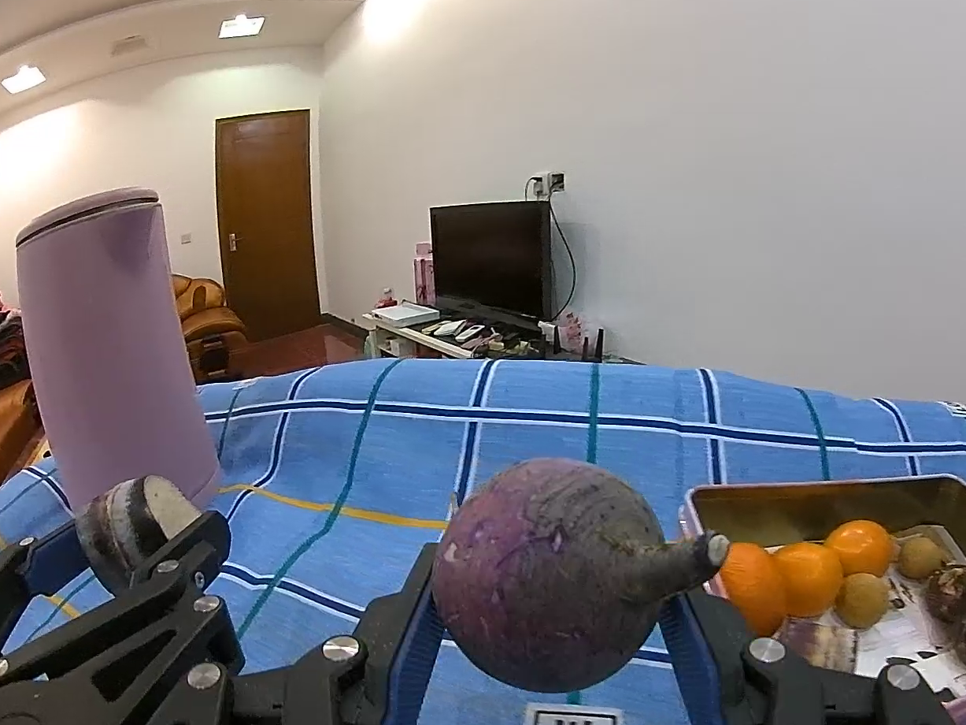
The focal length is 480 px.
The estimated distance from the round purple radish at <554, 564> to the blue checked cloth at <362, 454> is 25.8 centimeters.
To fit around the round purple radish at <554, 564>, the fingers should spread 4.5 centimeters.
Of the round purple radish at <554, 564> and the blue checked cloth, the camera is closer to the round purple radish.
